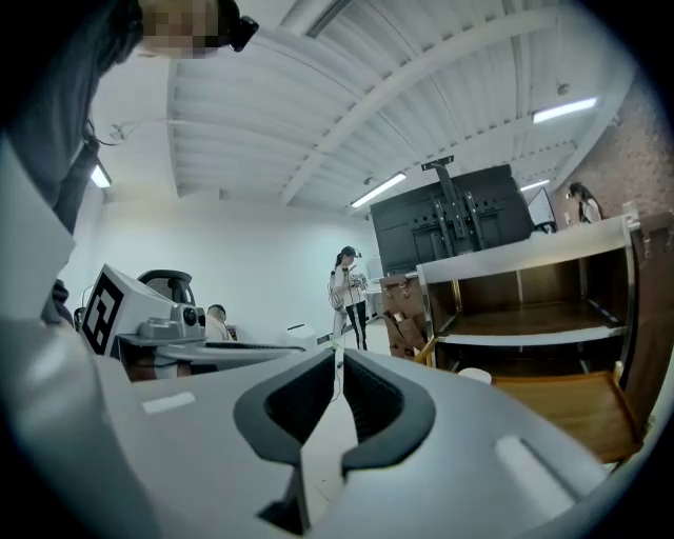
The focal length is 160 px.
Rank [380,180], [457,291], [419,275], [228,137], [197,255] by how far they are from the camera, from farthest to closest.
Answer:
[380,180], [197,255], [228,137], [457,291], [419,275]

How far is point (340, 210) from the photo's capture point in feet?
11.851

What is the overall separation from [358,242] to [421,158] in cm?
218.6

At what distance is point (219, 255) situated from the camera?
2.001 meters

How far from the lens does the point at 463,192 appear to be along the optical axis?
897mm

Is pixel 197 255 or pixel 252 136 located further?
pixel 197 255

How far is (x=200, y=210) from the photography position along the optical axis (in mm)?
1899

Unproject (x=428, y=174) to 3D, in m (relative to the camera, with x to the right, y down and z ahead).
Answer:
(1.842, -1.957, 2.738)

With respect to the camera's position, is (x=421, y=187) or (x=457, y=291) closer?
(x=457, y=291)

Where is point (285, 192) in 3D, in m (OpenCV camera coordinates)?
(-0.925, -1.363, 2.575)

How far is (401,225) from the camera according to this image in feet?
3.834

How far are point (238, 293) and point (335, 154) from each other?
2465 mm

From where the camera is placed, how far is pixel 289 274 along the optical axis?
8.492 feet

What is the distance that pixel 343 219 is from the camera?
11.735 feet

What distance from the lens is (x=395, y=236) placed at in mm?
1206

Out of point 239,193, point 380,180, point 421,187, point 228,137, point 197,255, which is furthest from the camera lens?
point 380,180

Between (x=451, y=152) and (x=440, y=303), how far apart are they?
9.786 feet

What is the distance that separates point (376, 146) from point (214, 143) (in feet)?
7.160

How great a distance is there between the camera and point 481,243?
772 millimetres

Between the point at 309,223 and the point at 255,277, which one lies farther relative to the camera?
the point at 309,223

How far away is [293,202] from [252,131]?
155.7 cm

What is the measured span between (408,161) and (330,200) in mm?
1720

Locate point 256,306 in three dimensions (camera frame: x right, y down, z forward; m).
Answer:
(-1.217, 0.559, 2.181)
